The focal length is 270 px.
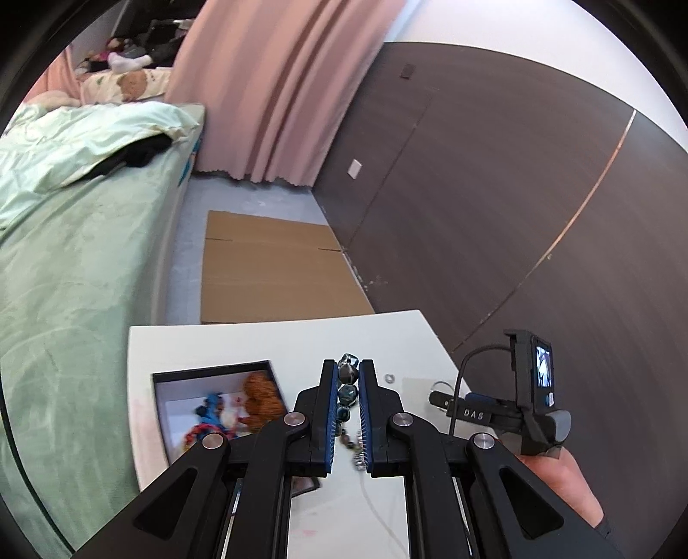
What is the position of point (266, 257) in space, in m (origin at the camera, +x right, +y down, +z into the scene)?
(-0.338, -0.174, 1.077)

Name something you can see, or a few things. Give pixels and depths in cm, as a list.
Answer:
- black box (215, 370): 18.8 cm
- white table (275, 340): 30.2 cm

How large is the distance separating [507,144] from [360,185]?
2.519 ft

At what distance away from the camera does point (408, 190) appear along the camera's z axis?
3.145 ft

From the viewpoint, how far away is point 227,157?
1.26 metres

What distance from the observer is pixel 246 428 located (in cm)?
20.2

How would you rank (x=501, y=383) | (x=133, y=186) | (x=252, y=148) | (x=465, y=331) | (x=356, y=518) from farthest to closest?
(x=252, y=148), (x=465, y=331), (x=501, y=383), (x=133, y=186), (x=356, y=518)

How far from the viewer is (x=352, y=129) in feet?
4.26

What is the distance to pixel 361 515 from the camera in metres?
0.19

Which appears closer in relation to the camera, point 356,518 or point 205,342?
point 356,518

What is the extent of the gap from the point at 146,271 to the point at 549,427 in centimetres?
54.7

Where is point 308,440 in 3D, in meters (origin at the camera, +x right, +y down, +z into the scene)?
(-0.011, 0.042, 0.070)

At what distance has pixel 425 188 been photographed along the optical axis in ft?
2.91

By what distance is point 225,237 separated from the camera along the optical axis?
3.463 feet

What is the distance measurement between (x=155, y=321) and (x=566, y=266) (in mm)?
932

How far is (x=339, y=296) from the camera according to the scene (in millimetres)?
1102

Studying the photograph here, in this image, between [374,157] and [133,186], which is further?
[374,157]
